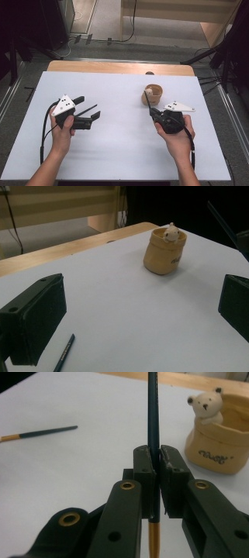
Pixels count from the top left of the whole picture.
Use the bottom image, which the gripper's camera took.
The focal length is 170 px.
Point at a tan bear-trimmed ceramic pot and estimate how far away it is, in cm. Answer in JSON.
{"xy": [230, 438], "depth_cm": 17.5}
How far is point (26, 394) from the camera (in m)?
0.422
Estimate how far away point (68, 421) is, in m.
0.333
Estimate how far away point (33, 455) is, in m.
0.286
